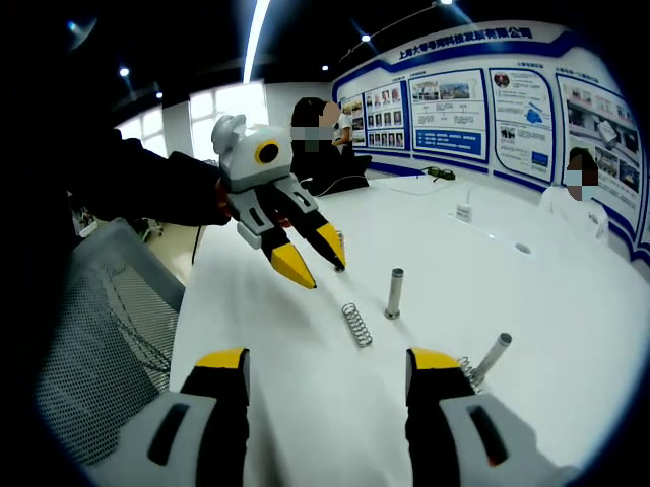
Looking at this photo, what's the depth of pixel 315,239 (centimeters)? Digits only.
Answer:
21
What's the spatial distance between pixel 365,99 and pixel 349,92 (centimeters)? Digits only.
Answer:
59
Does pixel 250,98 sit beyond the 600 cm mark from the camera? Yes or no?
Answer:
no
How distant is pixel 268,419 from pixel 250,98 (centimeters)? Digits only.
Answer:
495
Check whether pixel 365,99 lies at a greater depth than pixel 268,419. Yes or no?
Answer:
yes
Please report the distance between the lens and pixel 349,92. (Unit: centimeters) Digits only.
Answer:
337
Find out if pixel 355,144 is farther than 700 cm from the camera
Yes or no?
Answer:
no
